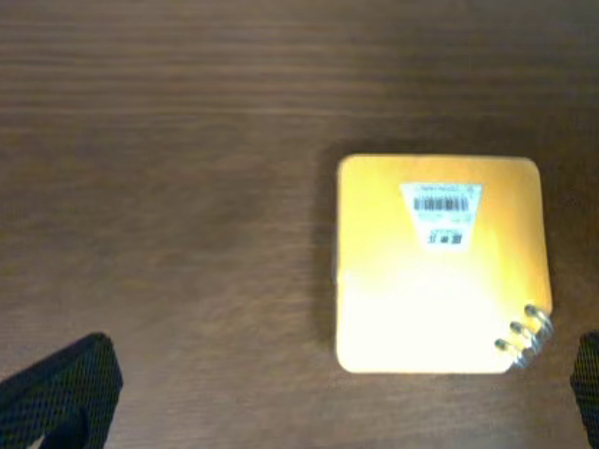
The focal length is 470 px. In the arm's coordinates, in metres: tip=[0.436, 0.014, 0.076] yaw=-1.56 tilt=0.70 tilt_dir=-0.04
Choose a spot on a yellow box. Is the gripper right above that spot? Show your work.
Yellow box: at (439, 261)
Going straight down, the gripper lands at: (340, 335)
Offset right in the picture: about 0.036 m
Offset up in the picture: about 0.028 m
Picture right, in the arm's axes = (cos(yaw), sin(yaw)) = (cos(-1.56), sin(-1.56)) = (0.011, -1.000)
Picture up, in the arm's axes = (-sin(yaw), cos(yaw)) = (1.000, 0.011)
Move = offset right * picture right + offset up * picture up = 0.036 * (0.011, -1.000) + 0.028 * (1.000, 0.011) = (0.028, -0.036) m
New position = tip + move = (0.436, 0.014) + (0.028, -0.036) = (0.464, -0.022) m
Distance to move = sqrt(0.028^2 + (-0.036)^2) = 0.046 m
Lined up (within 0.02 m)? 0.046 >= 0.02, so no
